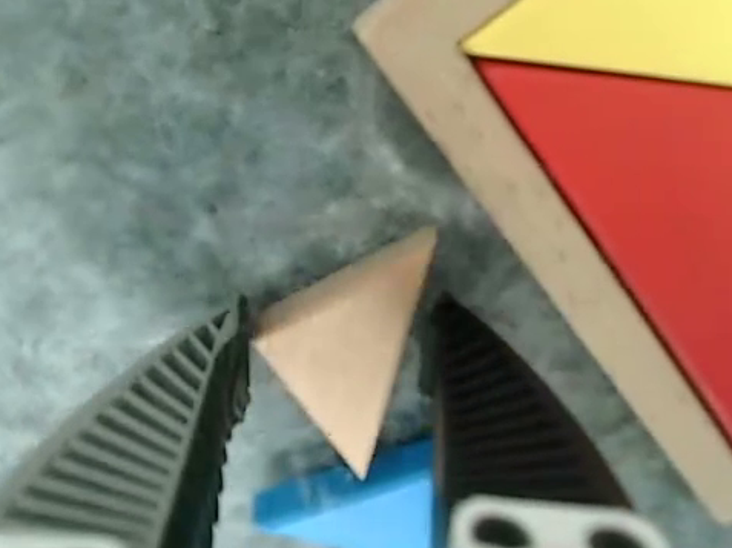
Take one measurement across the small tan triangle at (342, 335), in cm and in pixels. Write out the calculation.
Actual size: about 2.2 cm
Edge pixels: (264, 312), (402, 354)
Apparent size = sqrt((402 - 264)^2 + (354 - 312)^2) = 144 px
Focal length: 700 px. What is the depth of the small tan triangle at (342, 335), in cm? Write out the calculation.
Depth = focal length * actual size / apparent size = 700 * 2.2 / 144 = 10.7 cm
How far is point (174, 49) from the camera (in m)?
0.089
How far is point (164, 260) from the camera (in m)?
0.104
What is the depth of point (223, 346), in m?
0.103
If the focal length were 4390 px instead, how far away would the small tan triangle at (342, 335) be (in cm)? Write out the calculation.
Depth = focal length * actual size / apparent size = 4390 * 2.2 / 144 = 67.1 cm
